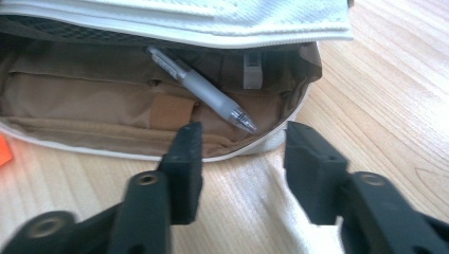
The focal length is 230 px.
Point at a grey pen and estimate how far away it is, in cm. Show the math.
Location: (204, 91)
Endpoints: (196, 96), (208, 81)
Size in pixels = √((208 − 196)² + (96 − 81)²) = 19 px
Real size ≈ 1.1 cm
Depth = focal length × real size ÷ size in pixels = 230 × 1.1 ÷ 19 = 13.3 cm
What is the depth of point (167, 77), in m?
0.150
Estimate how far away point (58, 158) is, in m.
0.143
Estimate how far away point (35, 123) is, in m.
0.145
